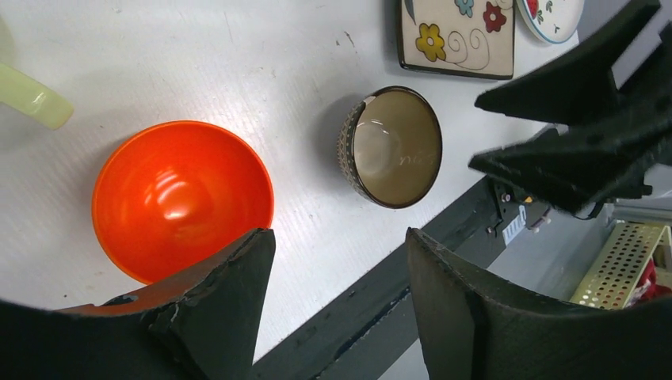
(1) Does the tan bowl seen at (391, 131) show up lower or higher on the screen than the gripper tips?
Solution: In the photo, the tan bowl seen at (391, 131) appears higher than the gripper tips.
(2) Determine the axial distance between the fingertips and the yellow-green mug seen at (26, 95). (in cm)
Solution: Around 4.2 centimeters to go.
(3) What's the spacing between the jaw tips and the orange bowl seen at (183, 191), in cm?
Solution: Around 15.6 centimeters to the orange bowl seen at (183, 191).
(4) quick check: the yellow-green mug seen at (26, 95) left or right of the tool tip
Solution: From what I can see, left.
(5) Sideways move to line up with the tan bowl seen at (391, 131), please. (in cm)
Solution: Something like 5.3 centimeters to the right.
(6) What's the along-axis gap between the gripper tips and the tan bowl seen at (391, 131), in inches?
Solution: 7.9 inches forward.
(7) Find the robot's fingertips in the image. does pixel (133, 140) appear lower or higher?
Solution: Pixel (133, 140) is higher in the image.
